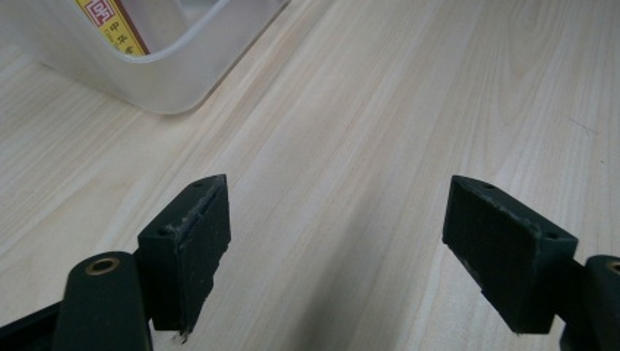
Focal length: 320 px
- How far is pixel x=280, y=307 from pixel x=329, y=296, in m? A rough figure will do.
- Best guess: 0.02 meters.
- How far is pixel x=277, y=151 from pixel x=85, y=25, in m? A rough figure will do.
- Best guess: 0.10 meters.
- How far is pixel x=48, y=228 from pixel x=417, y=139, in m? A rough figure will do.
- Best guess: 0.20 meters.
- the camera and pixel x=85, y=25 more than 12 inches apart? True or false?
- False
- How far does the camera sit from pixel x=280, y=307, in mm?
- About 138 millimeters from the camera.
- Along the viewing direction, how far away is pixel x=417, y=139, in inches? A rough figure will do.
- Roughly 7 inches.
